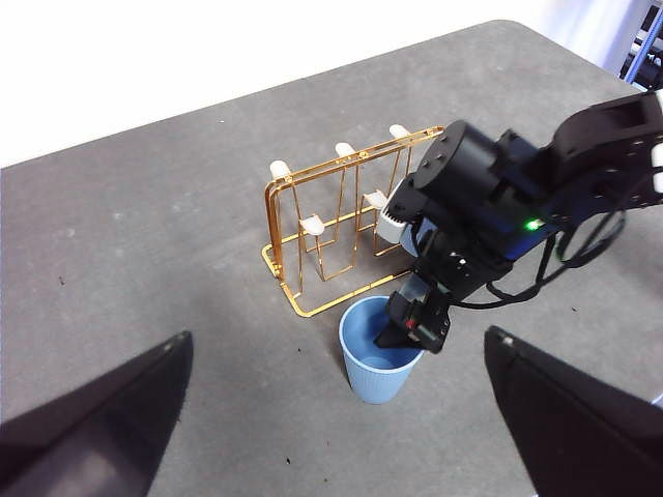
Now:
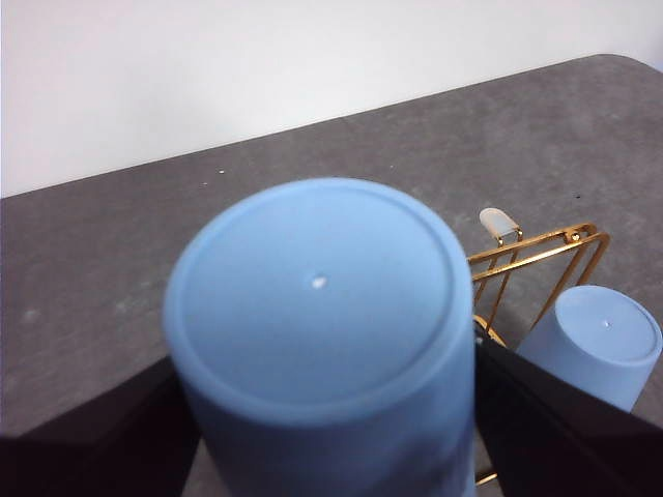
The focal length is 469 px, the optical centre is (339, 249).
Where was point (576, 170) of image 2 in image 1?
[468, 107]
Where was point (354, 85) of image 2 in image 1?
[311, 53]
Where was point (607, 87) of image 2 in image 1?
[496, 46]
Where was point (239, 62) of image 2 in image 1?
[229, 41]
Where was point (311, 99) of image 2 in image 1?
[281, 65]
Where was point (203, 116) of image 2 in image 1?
[205, 81]
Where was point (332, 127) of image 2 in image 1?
[297, 86]
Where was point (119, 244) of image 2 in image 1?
[162, 173]
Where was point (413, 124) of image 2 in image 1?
[356, 81]
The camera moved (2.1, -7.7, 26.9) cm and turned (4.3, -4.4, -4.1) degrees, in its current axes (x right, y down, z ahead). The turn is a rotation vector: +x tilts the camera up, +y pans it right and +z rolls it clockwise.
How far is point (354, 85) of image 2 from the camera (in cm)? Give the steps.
In image 1: (311, 53)
Lens distortion: small
With the camera's turn undone = (311, 53) rotated by (-4.3, 4.4, 4.1) degrees = (360, 93)
Shift in y = 93 - 85 = 8 px, too small to triangulate
Estimated depth: about 66.0 cm
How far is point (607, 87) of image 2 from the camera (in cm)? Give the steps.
In image 1: (496, 46)
Lens distortion: small
With the camera's turn undone = (496, 46) rotated by (-4.3, 4.4, 4.1) degrees = (545, 94)
Shift in x = 545 - 607 = -62 px
Pixels from centre = 545 - 339 = 206 px
Depth = (focal length * move right - pixels from centre * move ahead) / shift = (469 * 2.1 - 206 * 26.9) / (-62) = (984.9 - 5541.4) / (-62) = -4556.5 / (-62) = 73.5 cm
